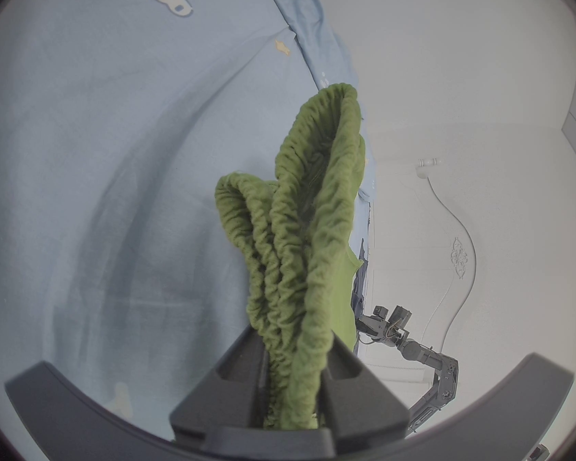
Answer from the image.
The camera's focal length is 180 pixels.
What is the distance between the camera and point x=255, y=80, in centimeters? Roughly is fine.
Depth: 14 centimeters.

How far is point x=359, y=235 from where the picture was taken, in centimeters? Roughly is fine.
The depth is 70 centimeters.

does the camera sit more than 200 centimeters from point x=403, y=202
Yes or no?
no

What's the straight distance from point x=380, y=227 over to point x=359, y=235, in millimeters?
Best guess: 451 millimeters.

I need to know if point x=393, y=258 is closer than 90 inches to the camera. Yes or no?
yes

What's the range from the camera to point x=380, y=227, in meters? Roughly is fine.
It's about 1.05 meters away.

